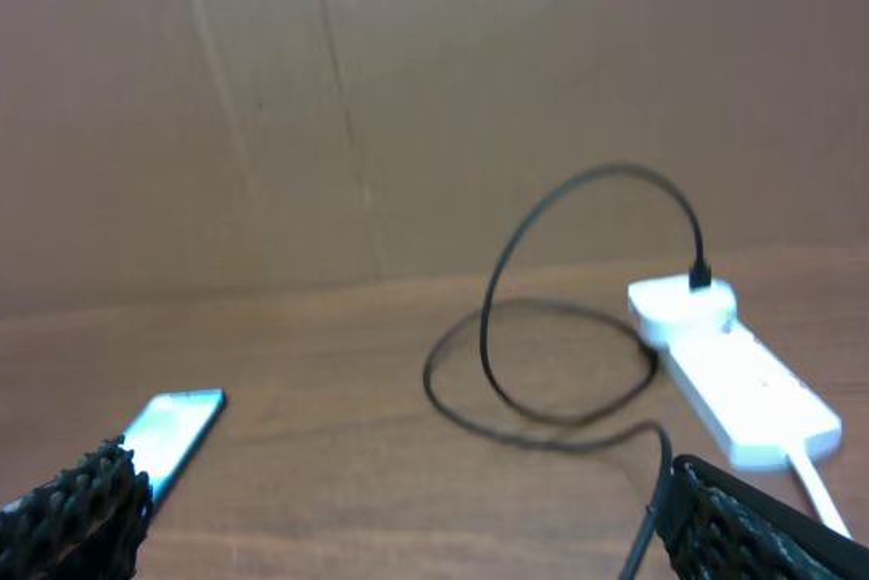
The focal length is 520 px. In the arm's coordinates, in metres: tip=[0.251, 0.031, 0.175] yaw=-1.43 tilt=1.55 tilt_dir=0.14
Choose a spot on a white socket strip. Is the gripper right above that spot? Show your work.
White socket strip: at (731, 369)
Going straight down, the gripper lands: below the picture
Offset right in the picture: about 0.187 m
Offset up in the picture: about 0.219 m
Picture right, in the arm's axes = (cos(yaw), sin(yaw)) = (cos(-1.43), sin(-1.43)) = (0.140, -0.990)
Picture up, in the arm's axes = (-sin(yaw), cos(yaw)) = (0.990, 0.140)
Move = offset right * picture right + offset up * picture up = 0.187 * (0.140, -0.990) + 0.219 * (0.990, 0.140) = (0.243, -0.154) m
New position = tip + move = (0.251, 0.031) + (0.243, -0.154) = (0.494, -0.123) m
Length of the move = sqrt(0.243^2 + (-0.154)^2) = 0.288 m
Lined up (within 0.02 m)? 0.288 >= 0.02, so no
